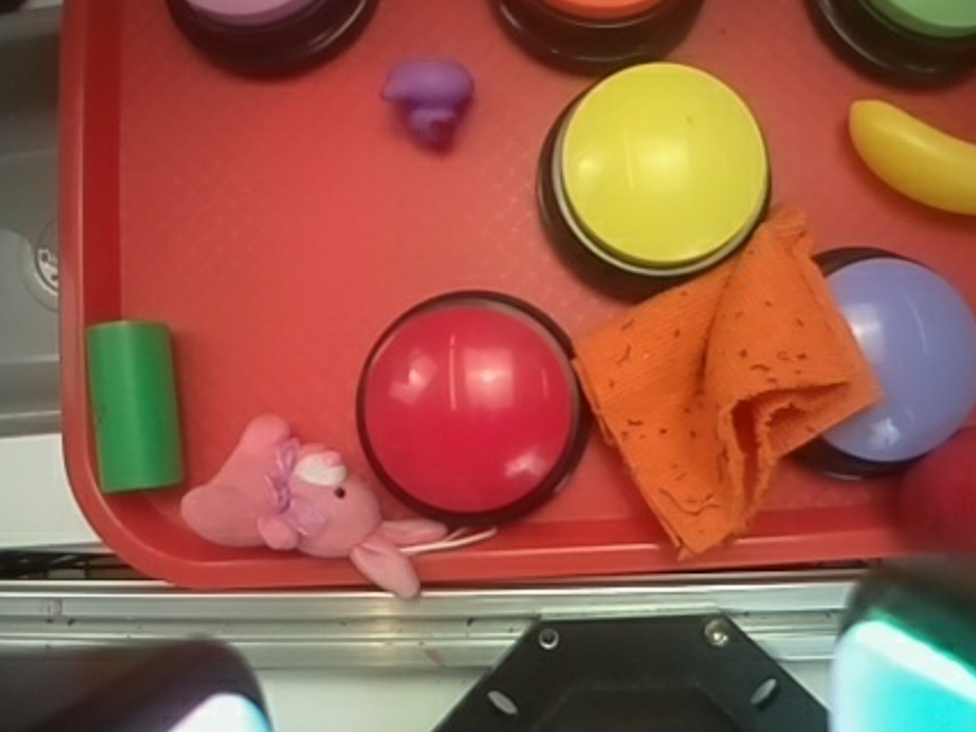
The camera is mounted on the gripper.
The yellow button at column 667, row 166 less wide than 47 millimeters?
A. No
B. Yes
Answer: A. No
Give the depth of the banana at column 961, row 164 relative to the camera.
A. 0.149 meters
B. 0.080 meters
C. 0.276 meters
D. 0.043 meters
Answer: C. 0.276 meters
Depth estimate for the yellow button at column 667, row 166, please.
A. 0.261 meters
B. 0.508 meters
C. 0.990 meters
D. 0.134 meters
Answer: A. 0.261 meters
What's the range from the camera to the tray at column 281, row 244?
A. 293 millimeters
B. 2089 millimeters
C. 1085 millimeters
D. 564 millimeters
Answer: A. 293 millimeters
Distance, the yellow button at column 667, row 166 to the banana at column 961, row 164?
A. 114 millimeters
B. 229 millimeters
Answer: A. 114 millimeters
